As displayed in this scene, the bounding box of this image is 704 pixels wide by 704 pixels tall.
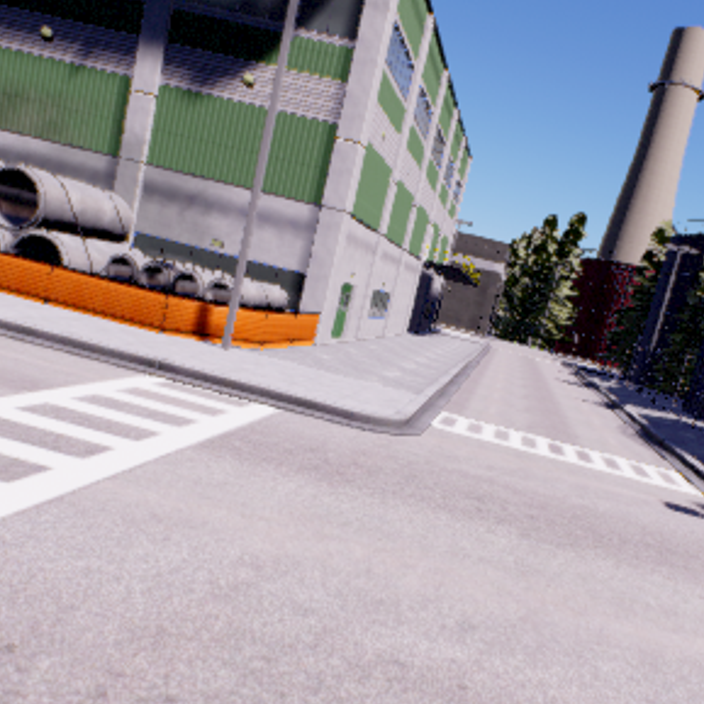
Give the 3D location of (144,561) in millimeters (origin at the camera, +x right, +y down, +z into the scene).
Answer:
(-1835, 1916, 7061)

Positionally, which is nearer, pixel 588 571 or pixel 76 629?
pixel 76 629

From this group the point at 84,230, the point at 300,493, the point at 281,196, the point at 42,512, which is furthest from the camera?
the point at 281,196

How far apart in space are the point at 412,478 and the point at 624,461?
370 inches

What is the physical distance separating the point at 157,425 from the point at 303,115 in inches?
799

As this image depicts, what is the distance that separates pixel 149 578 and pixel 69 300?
1674 centimetres

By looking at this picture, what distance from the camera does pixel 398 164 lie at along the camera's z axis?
37267 millimetres

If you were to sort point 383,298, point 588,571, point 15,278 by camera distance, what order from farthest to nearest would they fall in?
1. point 383,298
2. point 15,278
3. point 588,571

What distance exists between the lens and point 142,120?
1227 inches

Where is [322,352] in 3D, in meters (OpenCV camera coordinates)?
(-0.95, 0.13, 28.95)

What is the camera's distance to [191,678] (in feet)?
17.2

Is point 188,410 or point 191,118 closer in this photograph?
point 188,410

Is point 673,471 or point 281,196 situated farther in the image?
point 281,196

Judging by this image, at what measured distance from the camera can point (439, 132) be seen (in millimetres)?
48772

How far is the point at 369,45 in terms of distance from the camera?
2928 cm

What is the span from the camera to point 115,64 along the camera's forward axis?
31.5 meters

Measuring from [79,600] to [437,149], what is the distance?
47.1 m

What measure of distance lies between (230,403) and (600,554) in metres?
7.91

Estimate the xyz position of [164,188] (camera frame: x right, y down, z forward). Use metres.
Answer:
(-6.96, -6.02, 31.33)

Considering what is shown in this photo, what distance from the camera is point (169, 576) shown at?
22.5 feet

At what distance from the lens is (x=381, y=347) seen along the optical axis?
3828 cm

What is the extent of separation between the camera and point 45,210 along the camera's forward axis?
2538cm

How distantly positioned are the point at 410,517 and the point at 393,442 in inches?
197
